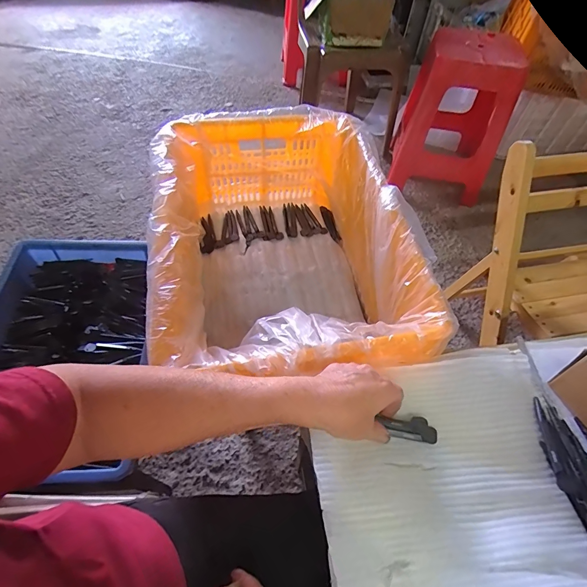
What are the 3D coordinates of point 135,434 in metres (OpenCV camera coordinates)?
(-0.124, 0.110, 0.280)

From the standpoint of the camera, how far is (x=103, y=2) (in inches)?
71.11

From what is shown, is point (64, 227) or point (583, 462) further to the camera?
point (64, 227)

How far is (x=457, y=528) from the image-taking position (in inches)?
12.60

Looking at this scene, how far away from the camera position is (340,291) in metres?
0.669

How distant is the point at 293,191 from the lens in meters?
0.769

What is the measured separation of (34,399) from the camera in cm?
23.5

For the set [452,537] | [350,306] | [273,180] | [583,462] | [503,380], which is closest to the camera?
[452,537]

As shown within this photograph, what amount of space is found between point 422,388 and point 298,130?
19.17 inches

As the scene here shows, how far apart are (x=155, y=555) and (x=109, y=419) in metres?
0.142

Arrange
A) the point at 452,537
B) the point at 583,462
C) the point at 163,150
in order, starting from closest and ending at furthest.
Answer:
the point at 452,537 < the point at 583,462 < the point at 163,150

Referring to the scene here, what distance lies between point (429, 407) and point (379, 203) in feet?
0.995

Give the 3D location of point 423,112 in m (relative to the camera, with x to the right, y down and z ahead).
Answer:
(0.407, -0.567, 1.120)

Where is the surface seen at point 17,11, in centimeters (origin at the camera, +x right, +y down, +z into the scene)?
(-124.2, -127.1, 161.3)

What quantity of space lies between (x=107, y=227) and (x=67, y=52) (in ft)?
3.859

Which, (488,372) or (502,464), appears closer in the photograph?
(502,464)

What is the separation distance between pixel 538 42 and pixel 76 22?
2.042m

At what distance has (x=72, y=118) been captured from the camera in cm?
153.0

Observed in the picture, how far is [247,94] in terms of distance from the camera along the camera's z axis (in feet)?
5.568

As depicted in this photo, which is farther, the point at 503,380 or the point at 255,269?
the point at 255,269

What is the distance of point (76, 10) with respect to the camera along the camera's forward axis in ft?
5.701

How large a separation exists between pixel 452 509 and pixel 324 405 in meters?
0.161

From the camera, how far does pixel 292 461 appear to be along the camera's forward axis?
2.783 ft
